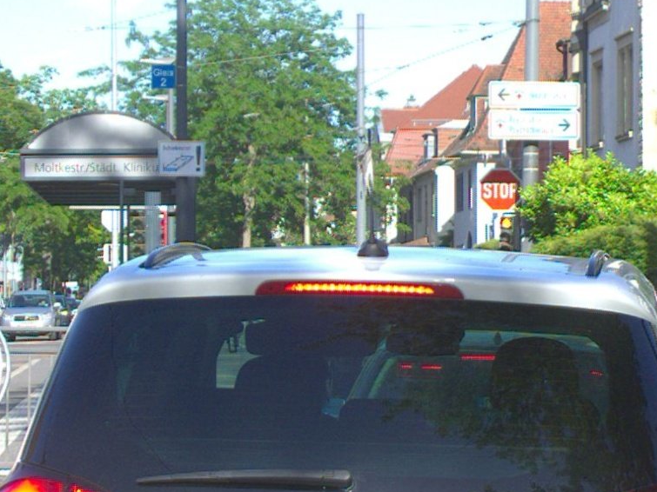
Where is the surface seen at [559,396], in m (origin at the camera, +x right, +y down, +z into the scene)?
(0.49, 0.32, 6.28)

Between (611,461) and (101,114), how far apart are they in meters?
25.4

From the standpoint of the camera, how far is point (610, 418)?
20.7 feet

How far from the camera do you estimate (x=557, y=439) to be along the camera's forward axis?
20.4 feet

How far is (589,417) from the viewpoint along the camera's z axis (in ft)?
20.6

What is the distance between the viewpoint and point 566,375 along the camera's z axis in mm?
6309

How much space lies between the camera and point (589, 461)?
6270 mm

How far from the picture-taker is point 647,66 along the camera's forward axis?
70431mm

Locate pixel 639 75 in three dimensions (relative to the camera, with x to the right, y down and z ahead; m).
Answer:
(7.44, -4.06, 71.48)

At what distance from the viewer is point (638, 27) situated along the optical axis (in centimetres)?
7143

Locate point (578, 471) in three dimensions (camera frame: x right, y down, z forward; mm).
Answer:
(520, 467, 6210)

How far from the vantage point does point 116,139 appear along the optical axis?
3147cm

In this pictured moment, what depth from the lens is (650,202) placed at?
5691 centimetres
